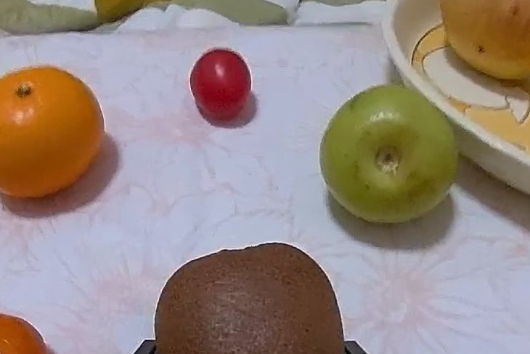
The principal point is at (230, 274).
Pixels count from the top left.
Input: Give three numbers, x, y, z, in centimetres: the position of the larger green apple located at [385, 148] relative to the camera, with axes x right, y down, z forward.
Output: (5.0, -2.6, 18.8)
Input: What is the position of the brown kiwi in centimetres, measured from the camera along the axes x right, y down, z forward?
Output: (0.1, 2.3, 11.8)
